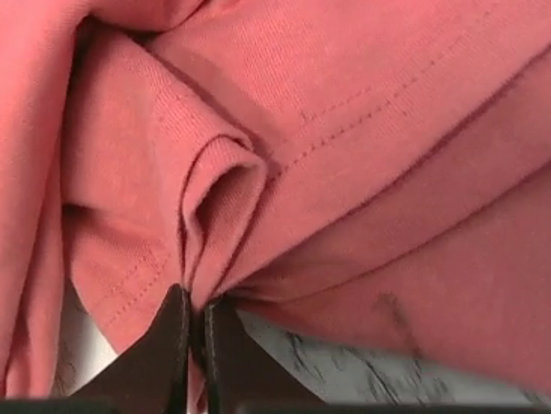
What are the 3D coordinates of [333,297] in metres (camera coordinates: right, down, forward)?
(0.012, 0.020, 0.131)

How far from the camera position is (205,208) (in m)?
0.12

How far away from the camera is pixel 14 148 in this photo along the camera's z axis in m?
0.14

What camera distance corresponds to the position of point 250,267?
0.397 feet

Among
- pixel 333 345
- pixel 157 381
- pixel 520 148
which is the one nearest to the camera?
pixel 157 381

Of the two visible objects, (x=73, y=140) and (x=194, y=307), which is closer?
(x=194, y=307)

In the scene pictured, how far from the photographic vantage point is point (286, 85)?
0.13 metres

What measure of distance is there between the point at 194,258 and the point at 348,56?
5.2cm

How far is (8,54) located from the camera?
0.13 m

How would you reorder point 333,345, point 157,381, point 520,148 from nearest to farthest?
point 157,381
point 520,148
point 333,345

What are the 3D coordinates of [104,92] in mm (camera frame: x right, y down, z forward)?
(-41, -28, 140)

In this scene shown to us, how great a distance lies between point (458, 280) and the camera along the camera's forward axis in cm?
12.0

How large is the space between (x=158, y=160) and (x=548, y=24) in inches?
3.12

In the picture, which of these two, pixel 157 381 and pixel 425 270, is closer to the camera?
pixel 157 381

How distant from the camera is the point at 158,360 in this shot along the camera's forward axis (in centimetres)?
9.3

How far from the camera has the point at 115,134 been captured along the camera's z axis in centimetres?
14.0

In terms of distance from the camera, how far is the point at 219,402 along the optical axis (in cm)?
7.9

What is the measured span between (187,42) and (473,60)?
63 millimetres

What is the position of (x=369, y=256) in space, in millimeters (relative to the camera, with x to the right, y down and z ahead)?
(19, 10, 123)

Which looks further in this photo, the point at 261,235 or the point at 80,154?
the point at 80,154

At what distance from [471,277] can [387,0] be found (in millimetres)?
59

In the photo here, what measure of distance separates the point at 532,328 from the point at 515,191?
1.02 inches

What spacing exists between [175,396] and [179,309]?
39mm
